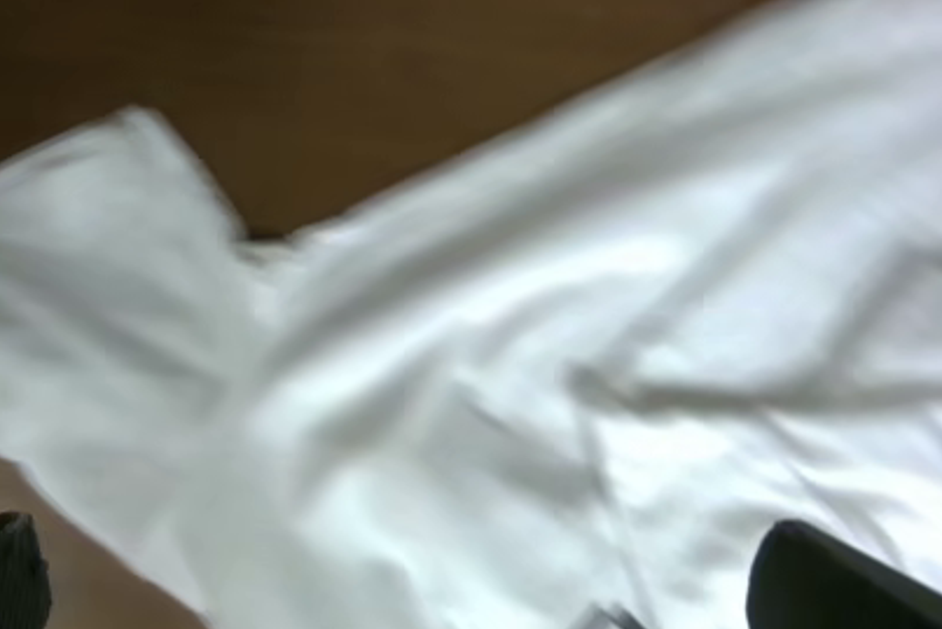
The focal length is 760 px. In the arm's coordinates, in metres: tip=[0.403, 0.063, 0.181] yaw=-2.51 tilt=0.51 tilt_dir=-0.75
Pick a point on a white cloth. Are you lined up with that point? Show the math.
White cloth: pixel (760, 300)
Spot straight below the gripper: (453, 408)
Gap right in the picture ≈ 0.110 m
Gap up in the picture ≈ 0.041 m
Picture right, in the arm's axes = (cos(yaw), sin(yaw)) = (cos(-2.51), sin(-2.51)) = (-0.807, -0.590)
Picture up, in the arm's axes = (-sin(yaw), cos(yaw)) = (0.590, -0.807)
Move = gap right × picture right + gap up × picture up = 0.110 × (-0.807, -0.590) + 0.041 × (0.590, -0.807) = (-0.065, -0.098) m
Goal = tip + move = (0.403, 0.063) + (-0.065, -0.098) = (0.338, -0.035) m
Length of the move = √((-0.065)² + (-0.098)²) = 0.118 m
Lined up (within 0.02 m)? 0.118 ≥ 0.02, so no
